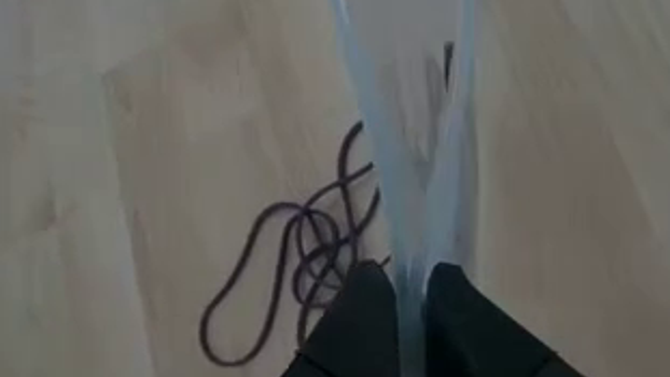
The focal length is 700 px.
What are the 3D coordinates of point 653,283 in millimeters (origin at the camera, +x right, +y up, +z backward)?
(109, -32, -240)

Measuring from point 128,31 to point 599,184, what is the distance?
0.792 ft

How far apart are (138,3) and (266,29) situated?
0.08 m

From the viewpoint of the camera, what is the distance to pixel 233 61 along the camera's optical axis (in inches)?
12.90

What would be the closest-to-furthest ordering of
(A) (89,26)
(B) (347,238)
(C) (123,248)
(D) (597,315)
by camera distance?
(D) (597,315) → (B) (347,238) → (C) (123,248) → (A) (89,26)

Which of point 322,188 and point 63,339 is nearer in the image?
point 322,188

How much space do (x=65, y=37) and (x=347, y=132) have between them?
0.596 ft

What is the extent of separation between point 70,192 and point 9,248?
47 millimetres

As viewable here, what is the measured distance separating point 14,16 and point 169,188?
16.0 cm

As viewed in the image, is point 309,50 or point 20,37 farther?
point 20,37

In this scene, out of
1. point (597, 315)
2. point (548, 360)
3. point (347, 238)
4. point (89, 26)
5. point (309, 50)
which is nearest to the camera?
point (548, 360)

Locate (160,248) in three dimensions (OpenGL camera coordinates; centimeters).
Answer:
(-8.1, -2.8, -32.5)

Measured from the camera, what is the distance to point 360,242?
285 mm

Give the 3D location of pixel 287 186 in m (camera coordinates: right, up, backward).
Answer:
(-0.021, 0.001, -0.304)

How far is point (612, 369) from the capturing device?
0.24 meters

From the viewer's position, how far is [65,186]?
35.6 centimetres

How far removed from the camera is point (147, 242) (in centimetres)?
32.9

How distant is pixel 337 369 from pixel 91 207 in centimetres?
30.3

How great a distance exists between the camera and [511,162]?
0.875 feet

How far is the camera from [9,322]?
1.164 ft

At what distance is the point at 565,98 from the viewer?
263 mm

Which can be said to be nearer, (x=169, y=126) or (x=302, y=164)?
(x=302, y=164)

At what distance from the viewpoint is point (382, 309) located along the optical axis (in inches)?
3.31
